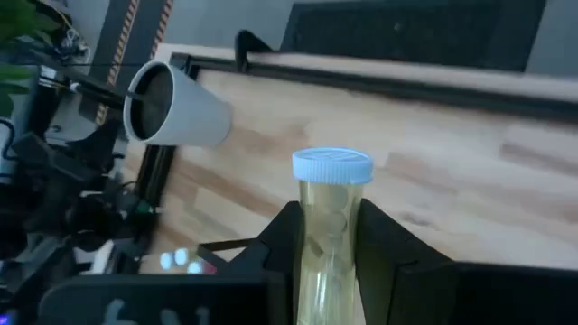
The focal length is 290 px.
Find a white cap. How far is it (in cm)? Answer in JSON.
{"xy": [331, 166], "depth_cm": 9.0}
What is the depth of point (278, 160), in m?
0.478
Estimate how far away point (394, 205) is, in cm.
37.6
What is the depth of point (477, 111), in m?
0.345
